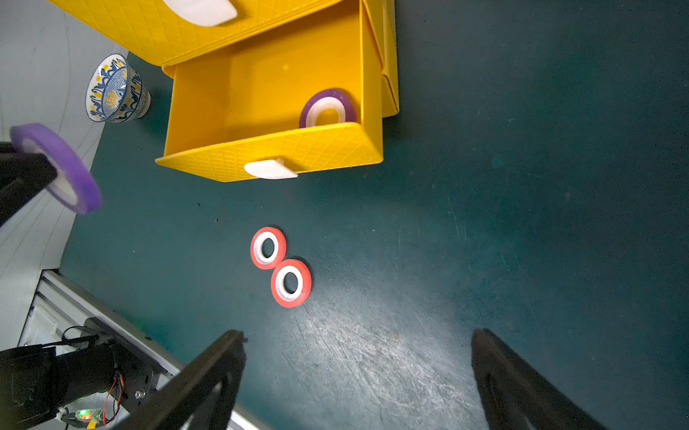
Q: Is the separation between the purple tape roll located at (331, 99) and the tool tip below 50 centimetres?
A: yes
